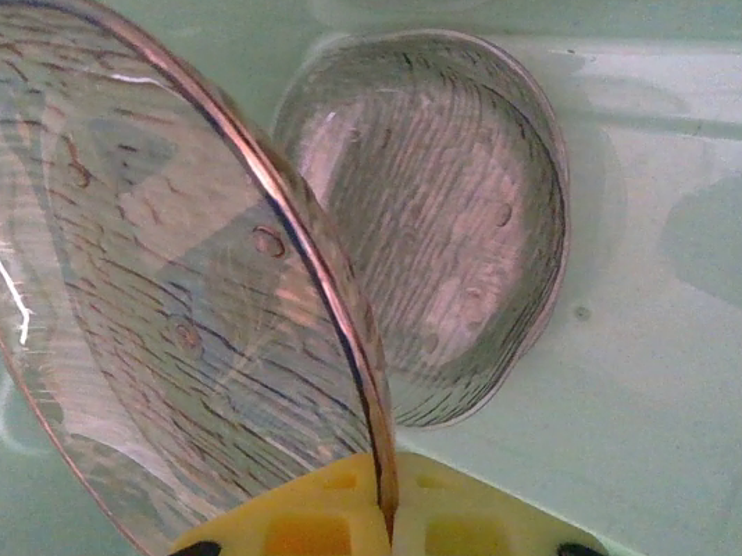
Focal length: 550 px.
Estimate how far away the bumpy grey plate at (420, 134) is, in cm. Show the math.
Physical span ≈ 14.3 cm
Edges: (375, 36), (515, 360)
Span in the image = √((515 - 375)² + (360 - 36)²) = 353 px
Depth = focal length · physical span / span in the image = 550 · 14.3 / 353 = 22.3 cm
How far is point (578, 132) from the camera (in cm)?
20.1
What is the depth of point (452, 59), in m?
0.20
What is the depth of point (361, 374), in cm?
7.5
